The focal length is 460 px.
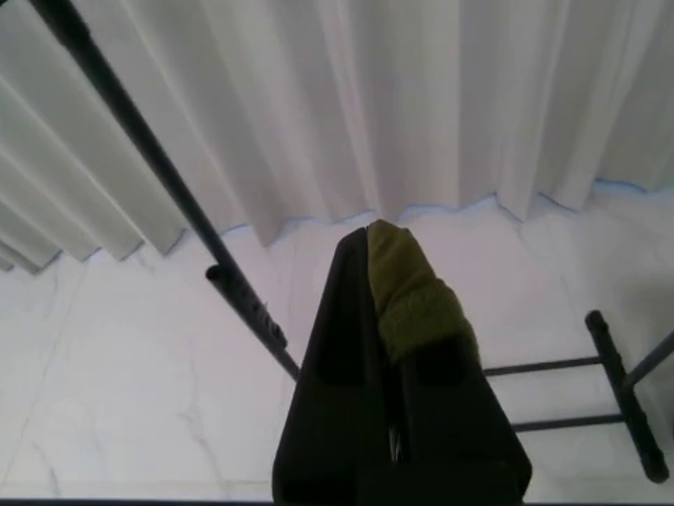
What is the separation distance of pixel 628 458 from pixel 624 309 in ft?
1.270

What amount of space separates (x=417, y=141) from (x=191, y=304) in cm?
88.6

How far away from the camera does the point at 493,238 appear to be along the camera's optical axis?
4.678 ft

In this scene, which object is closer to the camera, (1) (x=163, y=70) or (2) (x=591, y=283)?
(1) (x=163, y=70)

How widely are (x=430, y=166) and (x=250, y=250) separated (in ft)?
2.184

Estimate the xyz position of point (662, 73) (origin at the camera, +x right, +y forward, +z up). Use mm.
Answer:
(777, 1081, 428)

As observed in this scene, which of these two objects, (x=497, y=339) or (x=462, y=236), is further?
(x=462, y=236)

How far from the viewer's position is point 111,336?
148.7cm

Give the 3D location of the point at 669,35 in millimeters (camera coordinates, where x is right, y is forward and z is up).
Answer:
(733, 999, 479)

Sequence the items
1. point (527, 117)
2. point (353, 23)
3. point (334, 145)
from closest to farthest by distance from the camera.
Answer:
point (353, 23) < point (527, 117) < point (334, 145)

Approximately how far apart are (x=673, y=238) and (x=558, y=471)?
2.517ft

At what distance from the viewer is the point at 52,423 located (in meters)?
1.350

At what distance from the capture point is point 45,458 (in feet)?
4.235

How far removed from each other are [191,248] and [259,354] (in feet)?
1.699

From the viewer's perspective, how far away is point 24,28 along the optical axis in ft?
3.344

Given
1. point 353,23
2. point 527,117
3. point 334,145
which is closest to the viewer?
point 353,23

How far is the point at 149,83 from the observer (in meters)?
1.109

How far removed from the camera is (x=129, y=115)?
1.369ft

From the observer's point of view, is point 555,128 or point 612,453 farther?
point 555,128

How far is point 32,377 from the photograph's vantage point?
1455 mm

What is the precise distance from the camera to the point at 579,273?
130.5cm

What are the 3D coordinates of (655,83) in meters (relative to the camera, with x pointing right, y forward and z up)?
(0.775, 1.103, 0.413)

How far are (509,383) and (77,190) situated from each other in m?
1.390
